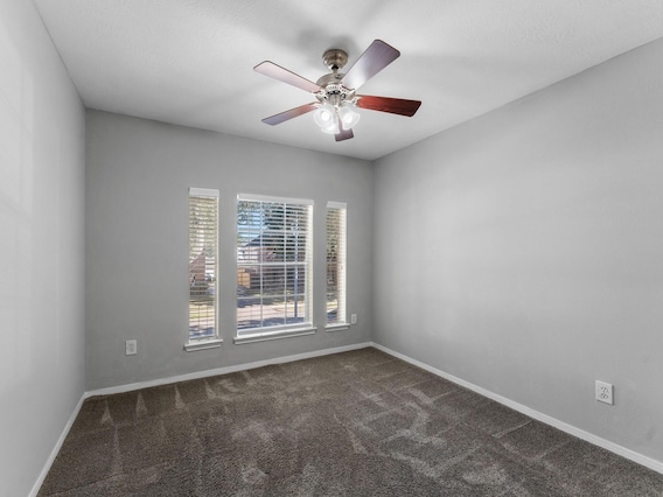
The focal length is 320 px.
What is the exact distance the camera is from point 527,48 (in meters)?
2.14

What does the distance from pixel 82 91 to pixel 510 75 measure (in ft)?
10.9

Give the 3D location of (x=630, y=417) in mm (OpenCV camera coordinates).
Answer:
(1924, 1088, 2166)

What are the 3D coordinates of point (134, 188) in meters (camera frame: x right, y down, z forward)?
(-1.88, -0.57, 3.03)

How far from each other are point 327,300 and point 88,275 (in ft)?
8.40

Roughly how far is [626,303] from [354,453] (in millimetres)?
2035

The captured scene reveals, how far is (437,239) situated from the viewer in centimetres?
358

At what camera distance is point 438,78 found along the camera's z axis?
248 centimetres

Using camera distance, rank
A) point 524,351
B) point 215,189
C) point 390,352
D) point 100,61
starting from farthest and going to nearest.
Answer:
point 390,352 > point 215,189 > point 524,351 > point 100,61

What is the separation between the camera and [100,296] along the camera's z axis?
2.88m

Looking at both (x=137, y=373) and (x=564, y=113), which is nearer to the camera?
(x=564, y=113)

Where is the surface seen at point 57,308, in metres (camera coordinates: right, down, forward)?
(-1.79, 0.39, 2.05)

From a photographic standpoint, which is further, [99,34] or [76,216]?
[76,216]

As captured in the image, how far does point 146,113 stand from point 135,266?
144cm

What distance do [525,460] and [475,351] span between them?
109 cm

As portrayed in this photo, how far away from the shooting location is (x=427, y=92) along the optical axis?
2.69m

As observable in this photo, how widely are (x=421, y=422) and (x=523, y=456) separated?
671 millimetres

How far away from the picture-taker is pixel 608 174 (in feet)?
7.48

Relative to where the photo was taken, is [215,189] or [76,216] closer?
[76,216]

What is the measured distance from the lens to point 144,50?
207 cm

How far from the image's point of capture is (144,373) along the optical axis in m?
3.07

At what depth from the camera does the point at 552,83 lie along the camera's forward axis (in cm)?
256

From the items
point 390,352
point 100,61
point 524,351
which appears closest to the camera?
point 100,61
